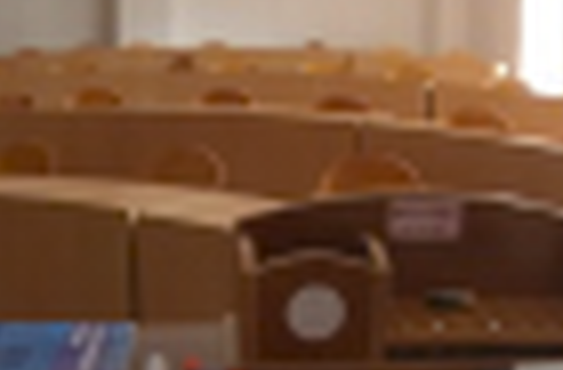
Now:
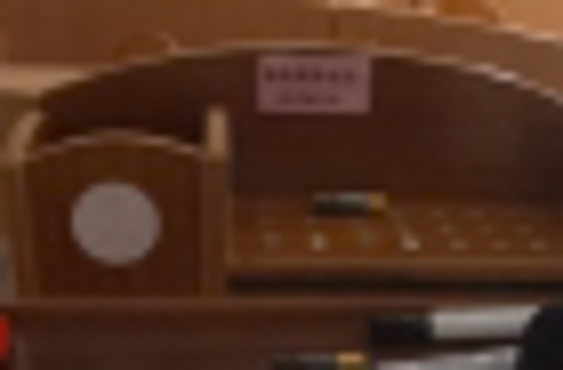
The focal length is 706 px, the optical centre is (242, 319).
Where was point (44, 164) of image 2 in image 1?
[271, 274]
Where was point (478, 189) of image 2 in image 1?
[531, 287]
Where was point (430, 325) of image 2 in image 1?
out of view
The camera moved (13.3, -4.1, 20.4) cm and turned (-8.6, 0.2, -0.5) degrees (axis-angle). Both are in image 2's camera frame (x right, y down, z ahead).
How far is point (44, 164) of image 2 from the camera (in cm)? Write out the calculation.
Match in image 1: (271, 274)
Lens distortion: too large to triangulate
Depth ~ 37.7 cm
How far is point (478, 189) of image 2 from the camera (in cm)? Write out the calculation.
Match in image 1: (531, 287)
Lens distortion: too large to triangulate
Depth ~ 49.6 cm
